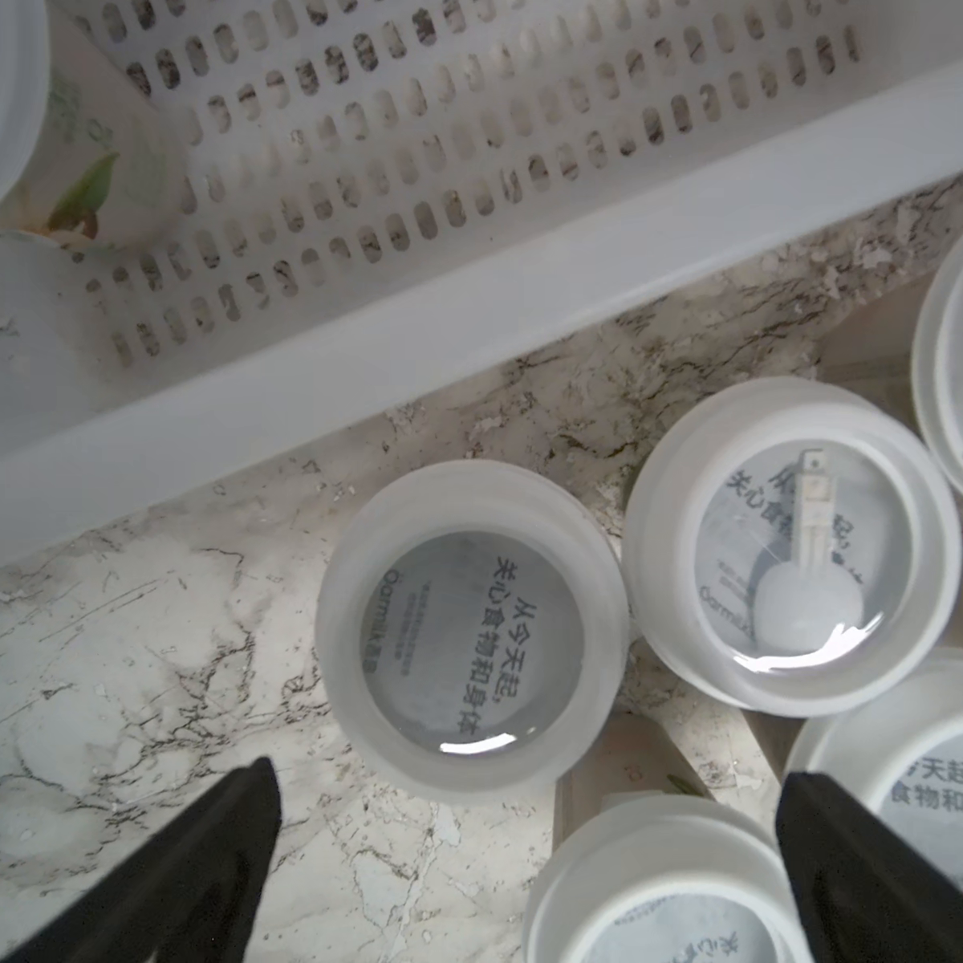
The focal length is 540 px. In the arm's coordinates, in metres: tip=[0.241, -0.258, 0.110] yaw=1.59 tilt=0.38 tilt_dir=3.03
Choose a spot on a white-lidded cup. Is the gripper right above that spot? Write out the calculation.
White-lidded cup: pixel (471, 624)
Spot straight below the gripper: (521, 735)
Gap right in the picture ≈ -0.011 m
Gap up in the picture ≈ 0.023 m
Picture right, in the arm's axes = (cos(yaw), sin(yaw)) = (cos(1.59), sin(1.59)) = (-0.019, 1.000)
Picture up, in the arm's axes = (-sin(yaw), cos(yaw)) = (-1.000, -0.019)
Move = gap right * picture right + gap up * picture up = -0.011 * (-0.019, 1.000) + 0.023 * (-1.000, -0.019) = (-0.023, -0.011) m
New position = tip + move = (0.241, -0.258) + (-0.023, -0.011) = (0.218, -0.269) m
Distance to move = sqrt((-0.023)^2 + (-0.011)^2) = 0.025 m
Lined up (within 0.02 m)? 0.025 >= 0.02, so no
